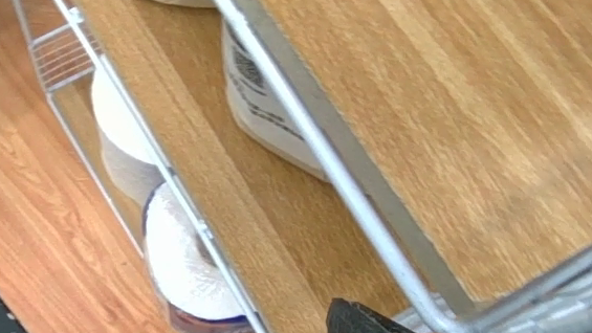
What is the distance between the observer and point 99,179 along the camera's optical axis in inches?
20.92

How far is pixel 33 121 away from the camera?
0.544 m

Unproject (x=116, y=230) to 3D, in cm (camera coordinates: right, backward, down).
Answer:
(-14.2, -52.2, 5.1)

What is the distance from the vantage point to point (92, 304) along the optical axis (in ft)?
1.636

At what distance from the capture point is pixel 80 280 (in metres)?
0.503

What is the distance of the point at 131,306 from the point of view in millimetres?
503

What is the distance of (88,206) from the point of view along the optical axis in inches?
20.69

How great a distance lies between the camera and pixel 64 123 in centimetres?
54.6

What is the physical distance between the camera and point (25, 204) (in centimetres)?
51.7

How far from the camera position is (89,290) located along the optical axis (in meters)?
0.502
